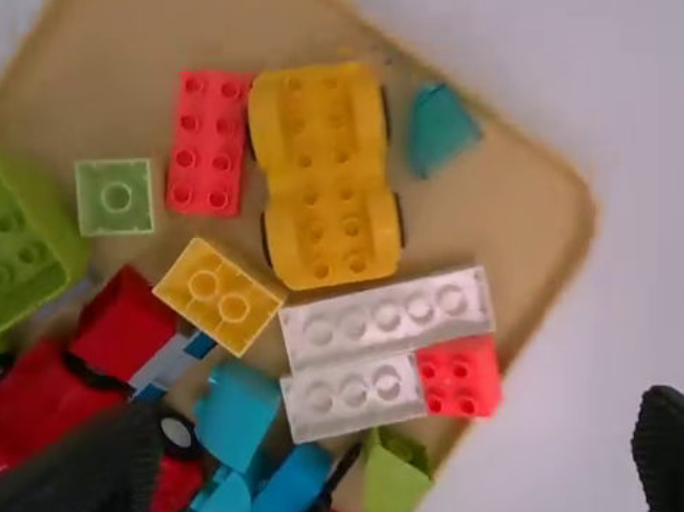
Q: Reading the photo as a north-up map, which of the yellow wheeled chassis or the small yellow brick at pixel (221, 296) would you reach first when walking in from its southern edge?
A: the small yellow brick
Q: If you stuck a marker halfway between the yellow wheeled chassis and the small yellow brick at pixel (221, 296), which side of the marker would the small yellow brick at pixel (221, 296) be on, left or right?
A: left
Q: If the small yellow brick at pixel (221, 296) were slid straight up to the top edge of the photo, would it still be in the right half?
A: no
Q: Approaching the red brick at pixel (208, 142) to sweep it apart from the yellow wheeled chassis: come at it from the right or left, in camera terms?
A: right
